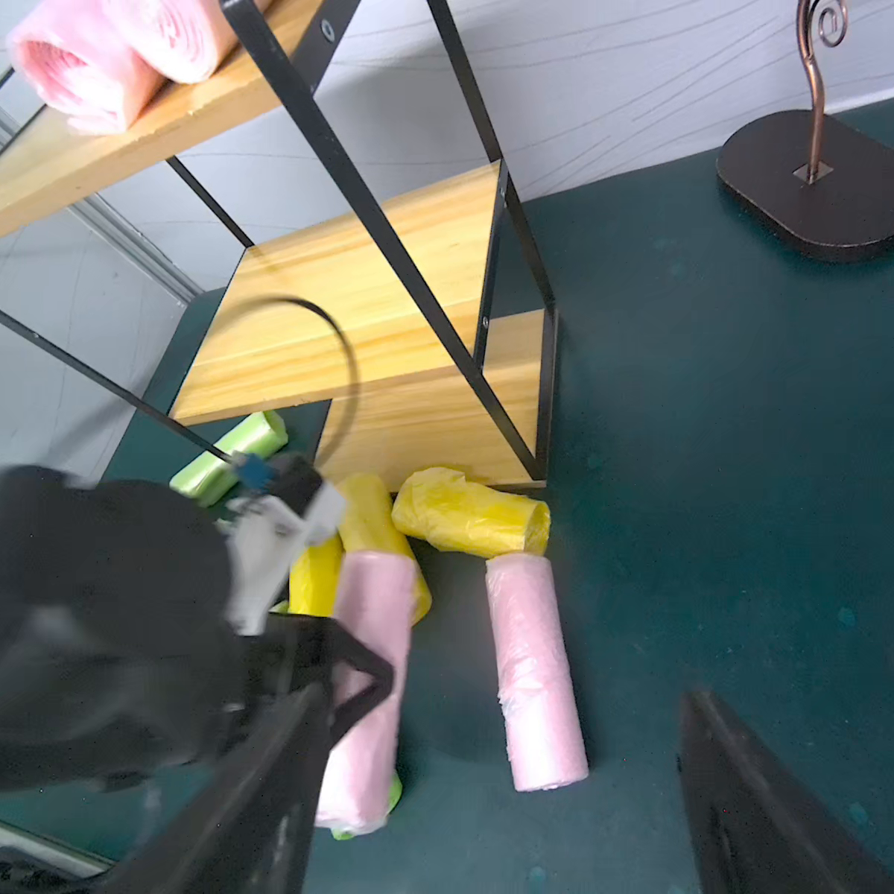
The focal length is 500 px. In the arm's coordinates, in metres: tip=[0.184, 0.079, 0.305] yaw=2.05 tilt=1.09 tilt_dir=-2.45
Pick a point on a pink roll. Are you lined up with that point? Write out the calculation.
Pink roll: at (544, 743)
Where the gripper would land, going straight down: (663, 781)
Offset right in the picture ≈ -0.066 m
Offset up in the picture ≈ 0.018 m
Picture right, in the arm's axes = (cos(yaw), sin(yaw)) = (cos(2.05), sin(2.05)) = (-0.461, 0.887)
Picture up, in the arm's axes = (-sin(yaw), cos(yaw)) = (-0.887, -0.461)
Move = offset right * picture right + offset up * picture up = -0.066 * (-0.461, 0.887) + 0.018 * (-0.887, -0.461) = (0.014, -0.067) m
Target = tip + move = (0.184, 0.079) + (0.014, -0.067) = (0.198, 0.012) m
Distance to move = sqrt(0.014^2 + (-0.067)^2) = 0.068 m
Lined up (within 0.02 m)? 0.068 >= 0.02, so no
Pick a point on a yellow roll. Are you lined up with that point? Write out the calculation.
Yellow roll: at (464, 516)
Where the gripper would land, going straight down: (663, 781)
Offset right in the picture ≈ -0.124 m
Offset up in the picture ≈ 0.174 m
Picture right, in the arm's axes = (cos(yaw), sin(yaw)) = (cos(2.05), sin(2.05)) = (-0.461, 0.887)
Picture up, in the arm's axes = (-sin(yaw), cos(yaw)) = (-0.887, -0.461)
Move = offset right * picture right + offset up * picture up = -0.124 * (-0.461, 0.887) + 0.174 * (-0.887, -0.461) = (-0.097, -0.190) m
Target = tip + move = (0.184, 0.079) + (-0.097, -0.190) = (0.087, -0.111) m
Distance to move = sqrt((-0.097)^2 + (-0.190)^2) = 0.213 m
Lined up (within 0.02 m)? 0.213 >= 0.02, so no
